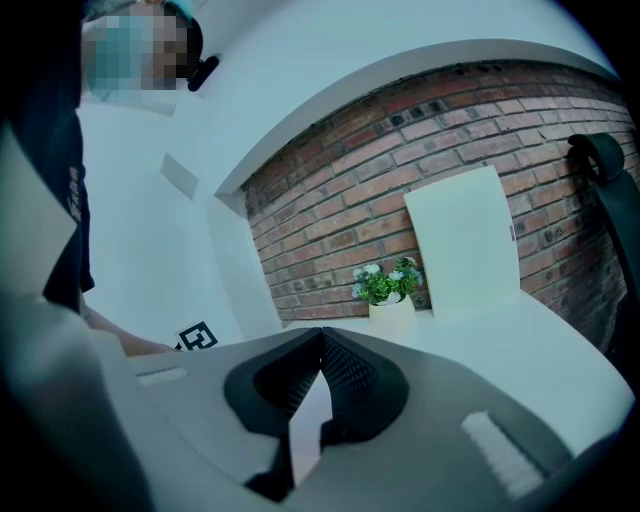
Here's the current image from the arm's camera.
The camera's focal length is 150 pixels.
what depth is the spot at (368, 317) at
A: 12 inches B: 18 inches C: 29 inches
B

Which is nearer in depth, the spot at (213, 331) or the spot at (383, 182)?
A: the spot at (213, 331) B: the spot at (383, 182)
B

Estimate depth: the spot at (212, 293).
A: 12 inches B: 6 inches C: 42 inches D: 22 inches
D

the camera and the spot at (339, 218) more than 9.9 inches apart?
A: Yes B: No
A

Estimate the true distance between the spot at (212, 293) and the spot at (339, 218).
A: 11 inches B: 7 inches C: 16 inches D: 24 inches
D

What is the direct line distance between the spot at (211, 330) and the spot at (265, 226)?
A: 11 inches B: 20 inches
B

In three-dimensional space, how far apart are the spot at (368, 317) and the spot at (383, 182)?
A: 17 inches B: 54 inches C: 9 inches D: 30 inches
A

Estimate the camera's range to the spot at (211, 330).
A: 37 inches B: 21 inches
B

